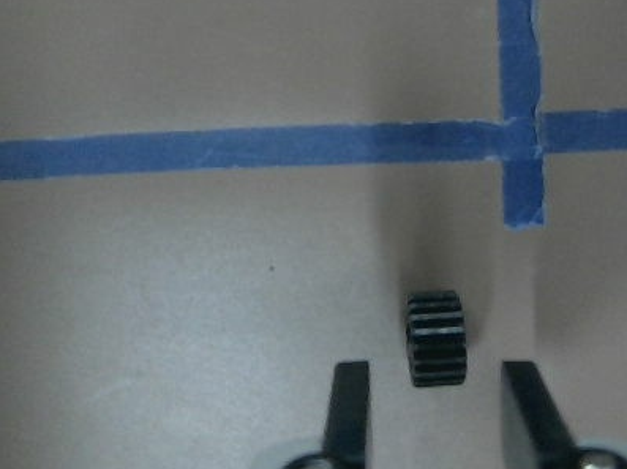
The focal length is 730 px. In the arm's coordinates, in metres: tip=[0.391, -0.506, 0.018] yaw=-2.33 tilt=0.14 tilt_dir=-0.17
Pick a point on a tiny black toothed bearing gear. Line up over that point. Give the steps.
Tiny black toothed bearing gear: at (438, 335)
Where the gripper would land: (435, 391)
Offset right in the picture: about 0.001 m
Offset up in the picture: about 0.013 m
Picture right, in the arm's axes = (cos(yaw), sin(yaw)) = (cos(-2.33), sin(-2.33)) = (-0.688, -0.725)
Picture up, in the arm's axes = (-sin(yaw), cos(yaw)) = (0.725, -0.688)
Move = offset right * picture right + offset up * picture up = 0.001 * (-0.688, -0.725) + 0.013 * (0.725, -0.688) = (0.009, -0.010) m
Goal = tip + move = (0.391, -0.506) + (0.009, -0.010) = (0.400, -0.516) m
Distance to move = sqrt(0.009^2 + (-0.010)^2) = 0.013 m
Lined up before moving (within 0.02 m)? 0.013 < 0.02, so yes
